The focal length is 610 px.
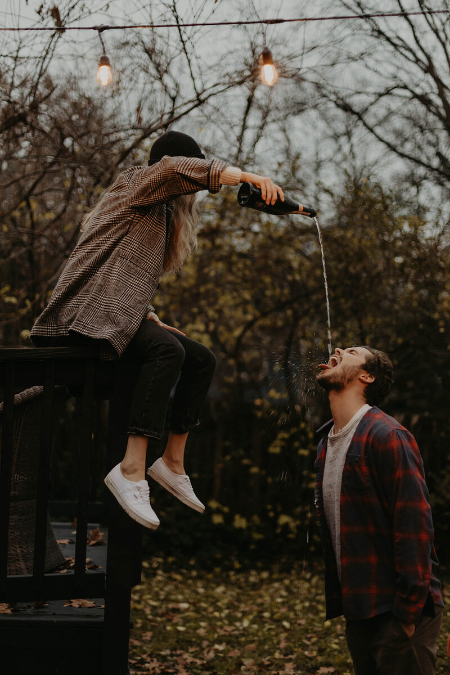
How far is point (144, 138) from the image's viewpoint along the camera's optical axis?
538cm

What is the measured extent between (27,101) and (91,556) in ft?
12.7

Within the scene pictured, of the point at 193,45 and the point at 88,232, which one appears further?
the point at 193,45

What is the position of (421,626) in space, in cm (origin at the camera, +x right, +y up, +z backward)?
(74, -109, -230)

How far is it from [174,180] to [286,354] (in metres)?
3.09

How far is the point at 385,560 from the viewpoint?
237 cm

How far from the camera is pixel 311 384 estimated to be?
605 centimetres

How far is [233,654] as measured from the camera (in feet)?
16.7

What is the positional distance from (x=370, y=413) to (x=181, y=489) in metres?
0.92

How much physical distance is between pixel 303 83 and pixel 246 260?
2.46 m

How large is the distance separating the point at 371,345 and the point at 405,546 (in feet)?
17.8

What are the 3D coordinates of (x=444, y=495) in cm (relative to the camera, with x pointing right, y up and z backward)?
(272, -196, -757)

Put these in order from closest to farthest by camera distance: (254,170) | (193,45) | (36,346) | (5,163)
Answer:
(36,346) < (193,45) < (5,163) < (254,170)

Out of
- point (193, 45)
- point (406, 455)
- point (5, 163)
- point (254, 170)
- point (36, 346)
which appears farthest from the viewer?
point (254, 170)

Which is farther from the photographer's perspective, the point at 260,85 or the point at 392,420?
the point at 260,85

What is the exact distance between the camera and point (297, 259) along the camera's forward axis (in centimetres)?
802

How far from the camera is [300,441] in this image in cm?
789

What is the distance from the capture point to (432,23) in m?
6.30

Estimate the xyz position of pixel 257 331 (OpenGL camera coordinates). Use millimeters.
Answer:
(509, 100, -9445)

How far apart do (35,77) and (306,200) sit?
11.4 ft

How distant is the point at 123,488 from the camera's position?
2.45 m

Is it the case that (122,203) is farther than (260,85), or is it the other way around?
(260,85)

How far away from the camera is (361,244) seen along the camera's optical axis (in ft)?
24.5
